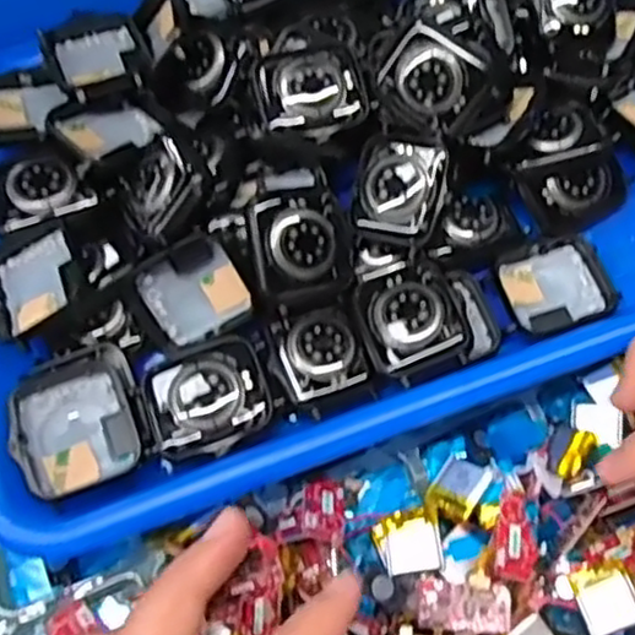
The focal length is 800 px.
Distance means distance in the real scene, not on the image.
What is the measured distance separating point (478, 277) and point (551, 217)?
0.127 feet

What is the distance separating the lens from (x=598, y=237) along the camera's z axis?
30.8 cm

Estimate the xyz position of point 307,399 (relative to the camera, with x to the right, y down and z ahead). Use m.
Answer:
(-0.003, 0.027, 0.279)

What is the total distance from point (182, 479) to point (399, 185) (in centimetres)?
12.7

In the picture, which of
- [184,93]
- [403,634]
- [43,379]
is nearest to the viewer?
[403,634]

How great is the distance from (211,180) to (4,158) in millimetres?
98

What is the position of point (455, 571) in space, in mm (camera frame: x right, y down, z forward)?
(46, 84, 267)

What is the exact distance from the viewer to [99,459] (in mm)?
282

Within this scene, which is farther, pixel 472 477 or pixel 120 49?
pixel 120 49

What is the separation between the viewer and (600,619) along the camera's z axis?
25.4 centimetres

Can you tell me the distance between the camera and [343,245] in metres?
0.294

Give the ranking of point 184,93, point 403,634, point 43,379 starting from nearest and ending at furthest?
point 403,634 < point 43,379 < point 184,93

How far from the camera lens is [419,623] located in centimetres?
26.1

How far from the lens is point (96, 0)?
1.227ft

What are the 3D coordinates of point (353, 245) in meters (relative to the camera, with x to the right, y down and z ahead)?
(0.014, -0.027, 0.297)

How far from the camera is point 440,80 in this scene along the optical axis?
0.284 m

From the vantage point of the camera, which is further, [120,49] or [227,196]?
[120,49]

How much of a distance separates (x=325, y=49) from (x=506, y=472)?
171 millimetres

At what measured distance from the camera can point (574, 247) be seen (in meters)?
0.303

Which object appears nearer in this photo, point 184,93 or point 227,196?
point 227,196

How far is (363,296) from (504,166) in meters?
0.075

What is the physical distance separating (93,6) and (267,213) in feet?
0.540

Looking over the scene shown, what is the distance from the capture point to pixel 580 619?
25.5cm
